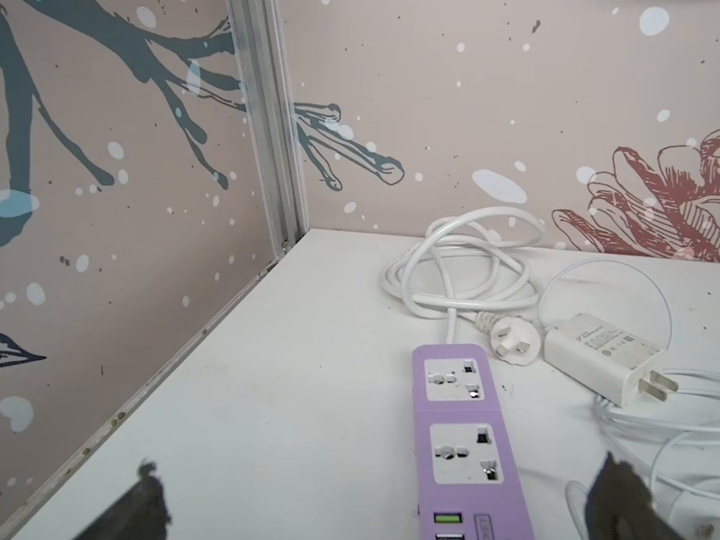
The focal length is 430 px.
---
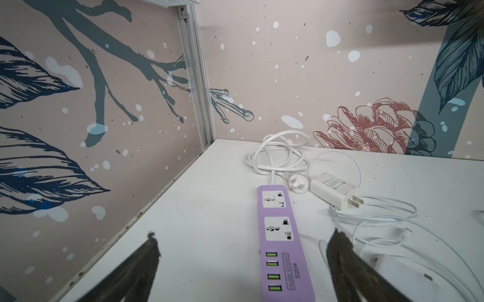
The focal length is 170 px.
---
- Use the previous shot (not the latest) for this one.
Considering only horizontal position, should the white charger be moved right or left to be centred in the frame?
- Left
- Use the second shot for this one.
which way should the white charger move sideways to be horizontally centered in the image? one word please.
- Left
